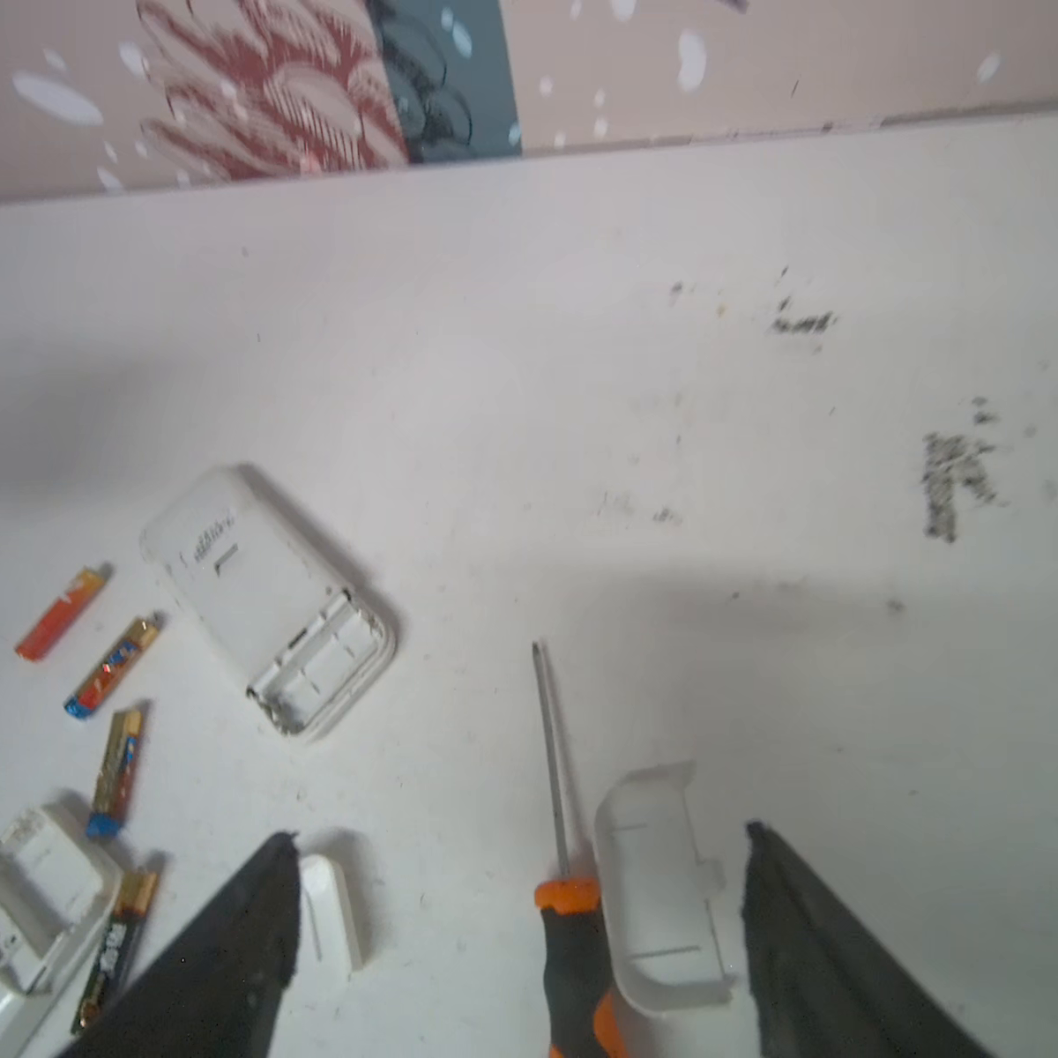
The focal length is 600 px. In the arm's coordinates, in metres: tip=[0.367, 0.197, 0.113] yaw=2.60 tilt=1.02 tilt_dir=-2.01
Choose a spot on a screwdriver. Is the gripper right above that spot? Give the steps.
Screwdriver: at (577, 945)
Spot straight below the gripper: (576, 879)
Gap right in the picture ≈ -0.001 m
Gap up in the picture ≈ -0.016 m
Picture right, in the arm's axes = (cos(yaw), sin(yaw)) = (cos(2.60), sin(2.60)) = (-0.857, 0.516)
Picture up, in the arm's axes = (-sin(yaw), cos(yaw)) = (-0.516, -0.857)
Move = gap right · picture right + gap up · picture up = -0.001 · (-0.857, 0.516) + (-0.016) · (-0.516, -0.857) = (0.009, 0.013) m
New position = tip + move = (0.367, 0.197) + (0.009, 0.013) = (0.376, 0.210) m
Distance to move = √(0.009² + 0.013²) = 0.016 m
Lined up (within 0.02 m)? 0.016 < 0.02, so yes
